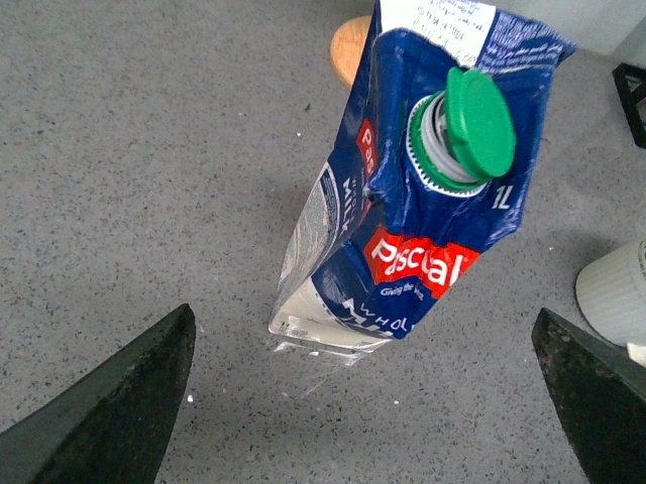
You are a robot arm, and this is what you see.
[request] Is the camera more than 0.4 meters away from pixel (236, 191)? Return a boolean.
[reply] false
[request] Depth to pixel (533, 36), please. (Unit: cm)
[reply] 12.5
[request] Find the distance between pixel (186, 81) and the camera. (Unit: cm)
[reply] 35.2
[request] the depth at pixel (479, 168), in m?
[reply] 0.106
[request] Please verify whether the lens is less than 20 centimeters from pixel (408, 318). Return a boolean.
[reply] true
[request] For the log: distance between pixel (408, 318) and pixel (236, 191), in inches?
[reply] 8.1
